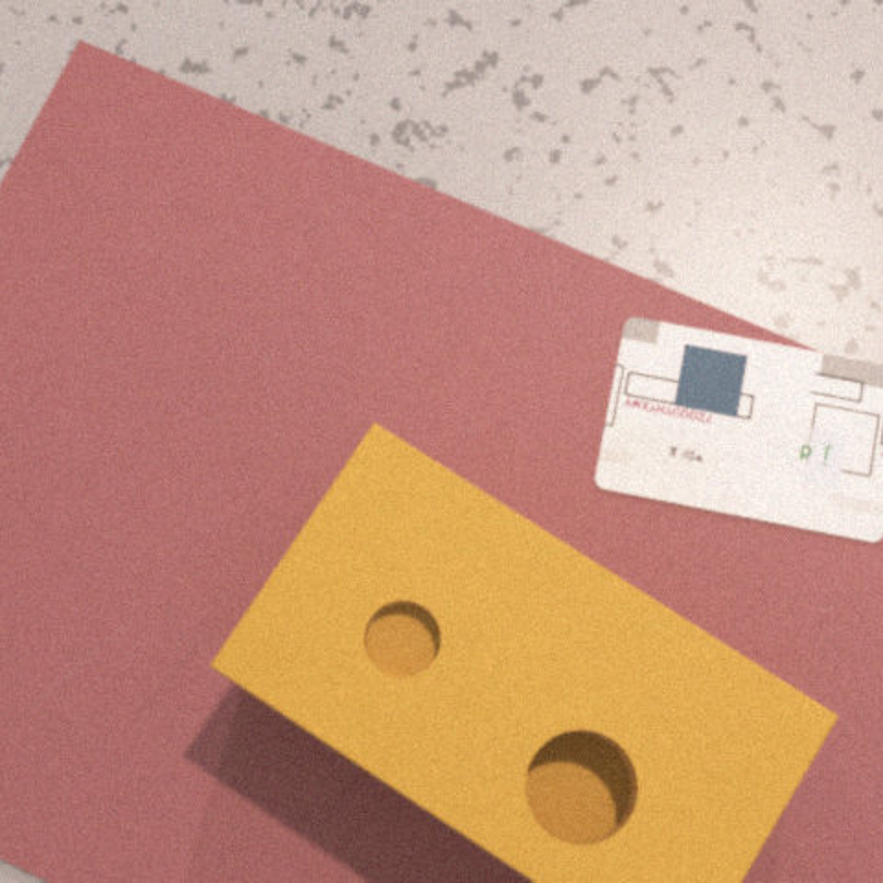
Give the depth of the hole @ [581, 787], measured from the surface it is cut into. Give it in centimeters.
2
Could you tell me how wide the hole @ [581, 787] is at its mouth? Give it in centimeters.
3
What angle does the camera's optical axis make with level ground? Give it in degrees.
77
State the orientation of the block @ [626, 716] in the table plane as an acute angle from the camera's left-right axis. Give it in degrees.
33
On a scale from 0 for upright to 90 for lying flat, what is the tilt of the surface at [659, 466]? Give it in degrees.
90
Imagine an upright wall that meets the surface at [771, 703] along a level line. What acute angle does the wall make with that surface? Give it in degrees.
90
